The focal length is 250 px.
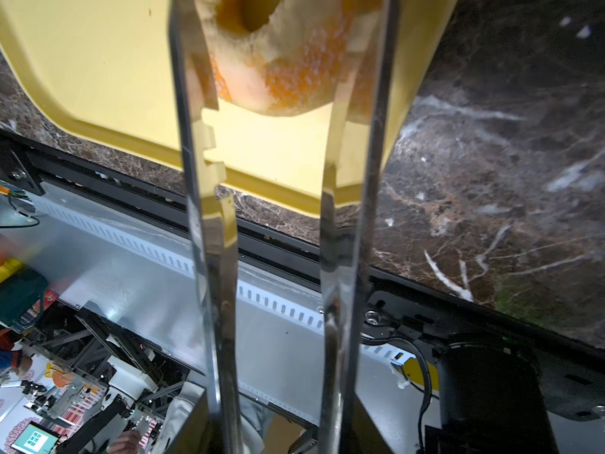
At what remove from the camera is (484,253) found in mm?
177

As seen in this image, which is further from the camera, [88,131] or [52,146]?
[52,146]

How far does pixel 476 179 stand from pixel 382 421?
0.40 meters

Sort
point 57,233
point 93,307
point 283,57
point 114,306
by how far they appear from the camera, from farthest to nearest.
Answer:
point 93,307 → point 114,306 → point 57,233 → point 283,57

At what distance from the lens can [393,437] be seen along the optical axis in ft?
1.43

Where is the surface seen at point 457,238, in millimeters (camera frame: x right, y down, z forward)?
(98, 7, 175)

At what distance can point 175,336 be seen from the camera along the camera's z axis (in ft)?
1.61

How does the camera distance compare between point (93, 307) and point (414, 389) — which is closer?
point (414, 389)

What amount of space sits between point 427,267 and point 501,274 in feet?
0.14

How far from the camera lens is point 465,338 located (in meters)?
0.23

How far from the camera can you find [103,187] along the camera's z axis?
261 millimetres

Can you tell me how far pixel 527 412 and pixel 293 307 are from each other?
0.618ft

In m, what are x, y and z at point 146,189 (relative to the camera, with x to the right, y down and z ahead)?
(-0.158, -0.035, 0.241)

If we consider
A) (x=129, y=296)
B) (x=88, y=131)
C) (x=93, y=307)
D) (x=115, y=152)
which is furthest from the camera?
(x=93, y=307)

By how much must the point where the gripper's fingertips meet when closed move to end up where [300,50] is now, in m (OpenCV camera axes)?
(0.009, -0.113, 0.001)

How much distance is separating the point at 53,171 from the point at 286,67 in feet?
1.10

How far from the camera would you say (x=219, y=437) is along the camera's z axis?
6.3 cm

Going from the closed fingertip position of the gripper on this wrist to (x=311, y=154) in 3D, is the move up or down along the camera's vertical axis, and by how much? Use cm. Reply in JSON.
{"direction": "up", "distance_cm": 9.4}

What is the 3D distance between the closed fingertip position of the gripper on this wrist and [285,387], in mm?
427

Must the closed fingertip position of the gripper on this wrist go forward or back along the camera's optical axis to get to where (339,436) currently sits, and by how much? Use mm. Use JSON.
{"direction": "back", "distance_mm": 28}

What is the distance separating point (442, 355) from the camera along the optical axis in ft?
0.75

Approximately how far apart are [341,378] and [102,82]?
225 mm

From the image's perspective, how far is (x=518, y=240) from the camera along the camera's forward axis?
0.16m

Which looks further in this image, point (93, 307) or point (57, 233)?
point (93, 307)

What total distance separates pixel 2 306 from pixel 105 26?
2.287ft

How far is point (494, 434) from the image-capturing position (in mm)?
174

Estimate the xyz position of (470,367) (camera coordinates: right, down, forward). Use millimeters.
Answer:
(127, 101, 208)
